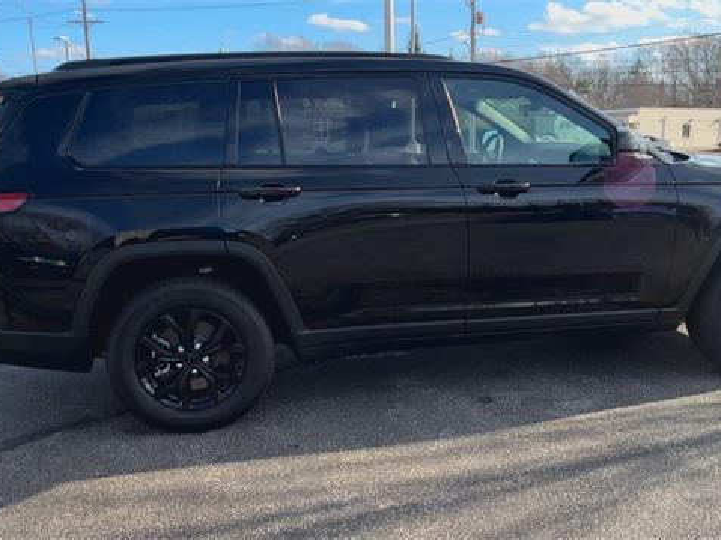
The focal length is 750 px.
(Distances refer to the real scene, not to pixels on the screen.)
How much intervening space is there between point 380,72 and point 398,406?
1804mm

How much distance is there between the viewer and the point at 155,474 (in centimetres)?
344

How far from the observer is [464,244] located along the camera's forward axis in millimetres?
3872

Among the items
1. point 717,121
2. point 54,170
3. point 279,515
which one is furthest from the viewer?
point 717,121

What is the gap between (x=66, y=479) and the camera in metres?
3.42

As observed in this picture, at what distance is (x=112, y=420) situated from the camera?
4.06 metres

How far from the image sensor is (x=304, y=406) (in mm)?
4185

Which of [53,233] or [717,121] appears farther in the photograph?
[717,121]

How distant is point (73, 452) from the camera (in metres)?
3.69

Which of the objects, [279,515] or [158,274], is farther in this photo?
[158,274]

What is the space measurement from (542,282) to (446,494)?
1.39 meters

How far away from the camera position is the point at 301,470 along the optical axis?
3.44 m

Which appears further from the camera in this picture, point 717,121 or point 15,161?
point 717,121

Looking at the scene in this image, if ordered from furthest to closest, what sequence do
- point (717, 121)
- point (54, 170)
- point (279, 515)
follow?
point (717, 121)
point (54, 170)
point (279, 515)

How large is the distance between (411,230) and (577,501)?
1525mm

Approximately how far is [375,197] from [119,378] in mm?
1541

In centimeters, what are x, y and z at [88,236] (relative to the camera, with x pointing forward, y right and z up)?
(359, -128, 16)

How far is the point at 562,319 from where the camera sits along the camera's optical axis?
4.12 m

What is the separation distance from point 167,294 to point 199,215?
16.4 inches

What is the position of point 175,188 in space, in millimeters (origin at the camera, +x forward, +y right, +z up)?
(3654, -888, 391)

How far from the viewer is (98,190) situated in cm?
361

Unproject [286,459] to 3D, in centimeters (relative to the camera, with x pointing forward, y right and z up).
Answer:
(355, -35, -89)

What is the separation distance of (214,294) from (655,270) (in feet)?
7.87
